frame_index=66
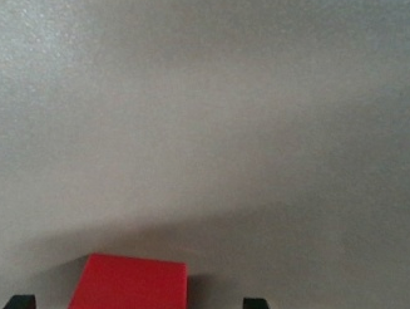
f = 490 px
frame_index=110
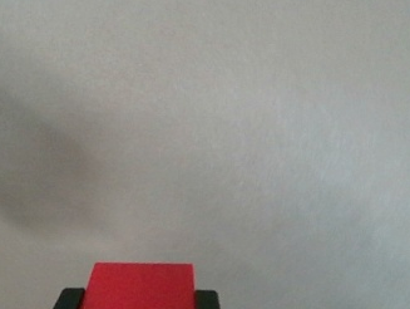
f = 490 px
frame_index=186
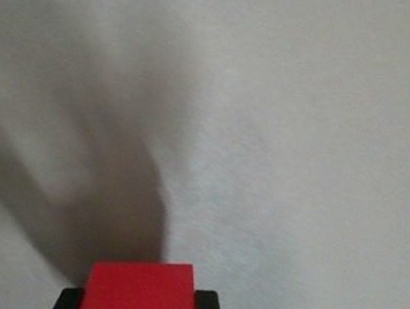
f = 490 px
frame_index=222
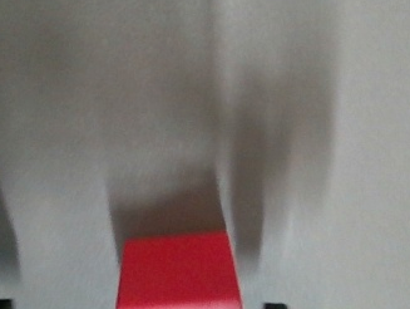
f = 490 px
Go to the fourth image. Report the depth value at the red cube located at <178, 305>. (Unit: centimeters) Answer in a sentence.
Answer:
The red cube located at <178, 305> lies at roughly 12.4 cm from the camera.
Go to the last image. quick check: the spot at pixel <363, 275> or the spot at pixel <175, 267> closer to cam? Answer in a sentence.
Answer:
Looking at the spot at pixel <363, 275> and the spot at pixel <175, 267>, the camera sits closer to the spot at pixel <175, 267>.
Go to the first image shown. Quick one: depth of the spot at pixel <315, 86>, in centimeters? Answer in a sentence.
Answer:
From the lens, the spot at pixel <315, 86> is about 15.9 cm away.
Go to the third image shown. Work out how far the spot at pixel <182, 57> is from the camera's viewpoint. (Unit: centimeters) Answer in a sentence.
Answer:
The z-distance from the camera to the spot at pixel <182, 57> is 16.5 cm.
